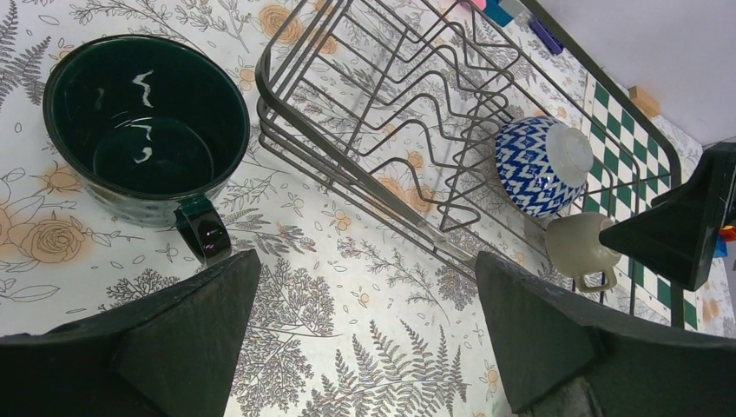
A gripper closing on the blue patterned bowl needs an opening of about 9.7 cm.
The estimated depth of the dark green mug from the camera is 24.3 cm.
In camera coordinates, the dish rack has a depth of 37.6 cm.
